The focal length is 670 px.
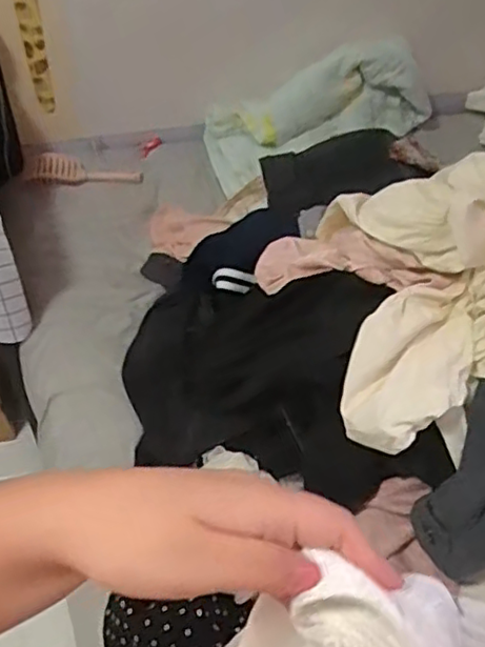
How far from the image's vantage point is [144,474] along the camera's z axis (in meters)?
0.27

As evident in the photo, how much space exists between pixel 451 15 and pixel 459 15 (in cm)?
1.6

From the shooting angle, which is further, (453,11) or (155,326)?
(453,11)

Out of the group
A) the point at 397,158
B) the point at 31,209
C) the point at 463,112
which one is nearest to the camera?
the point at 397,158

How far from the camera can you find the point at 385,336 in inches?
30.17

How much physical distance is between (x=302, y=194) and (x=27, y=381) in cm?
56.8

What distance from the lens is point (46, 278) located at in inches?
51.90

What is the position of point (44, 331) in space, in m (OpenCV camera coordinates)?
(-0.345, 0.015, 1.178)

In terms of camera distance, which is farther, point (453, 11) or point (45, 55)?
point (453, 11)

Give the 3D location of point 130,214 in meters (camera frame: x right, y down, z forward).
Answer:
(-0.227, -0.223, 1.374)

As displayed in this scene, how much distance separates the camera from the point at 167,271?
130.1cm

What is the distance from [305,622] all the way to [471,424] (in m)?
0.54

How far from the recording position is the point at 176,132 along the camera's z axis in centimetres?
145.8

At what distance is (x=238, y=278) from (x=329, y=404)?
9.83 inches

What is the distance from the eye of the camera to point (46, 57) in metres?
1.32

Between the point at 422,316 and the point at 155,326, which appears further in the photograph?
the point at 155,326

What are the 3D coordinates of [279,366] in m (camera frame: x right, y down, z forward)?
(0.046, 0.054, 0.835)

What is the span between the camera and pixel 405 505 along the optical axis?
82.2 cm

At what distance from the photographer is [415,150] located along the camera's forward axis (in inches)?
40.57

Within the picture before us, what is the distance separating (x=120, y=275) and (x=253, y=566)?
109.9 cm

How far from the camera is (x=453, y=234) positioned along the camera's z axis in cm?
75.9

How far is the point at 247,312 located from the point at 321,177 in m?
0.32

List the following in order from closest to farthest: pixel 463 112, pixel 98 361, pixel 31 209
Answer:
pixel 98 361 → pixel 31 209 → pixel 463 112
